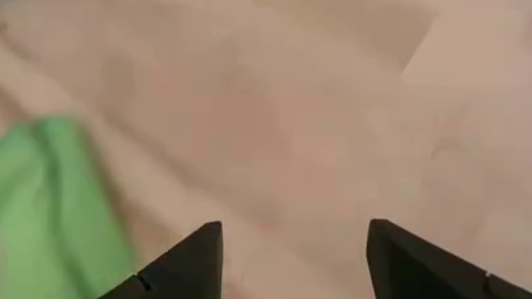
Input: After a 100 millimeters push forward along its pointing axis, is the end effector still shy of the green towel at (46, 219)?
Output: yep
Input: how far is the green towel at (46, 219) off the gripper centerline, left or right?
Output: Best guess: 185 millimeters left.
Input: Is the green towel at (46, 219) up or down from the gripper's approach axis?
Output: Move the gripper down.
